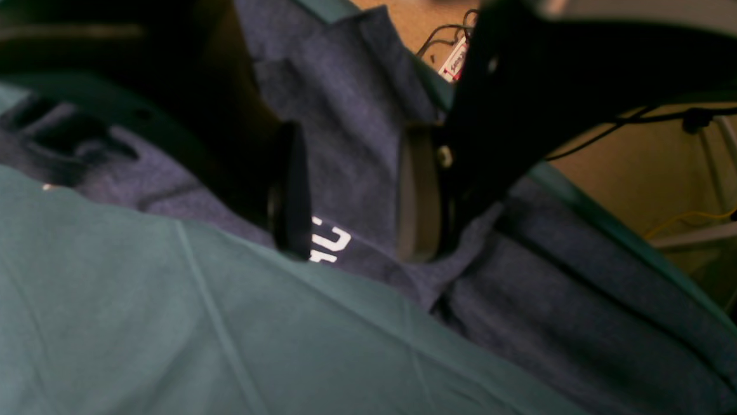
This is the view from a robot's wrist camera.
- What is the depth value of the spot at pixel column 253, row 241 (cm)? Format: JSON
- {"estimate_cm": 24.3}
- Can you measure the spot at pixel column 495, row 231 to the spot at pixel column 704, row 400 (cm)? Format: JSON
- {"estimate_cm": 23.8}
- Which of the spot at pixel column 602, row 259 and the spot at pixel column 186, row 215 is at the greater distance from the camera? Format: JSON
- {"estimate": "spot at pixel column 602, row 259"}
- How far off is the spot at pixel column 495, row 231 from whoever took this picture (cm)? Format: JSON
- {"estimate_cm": 24.9}
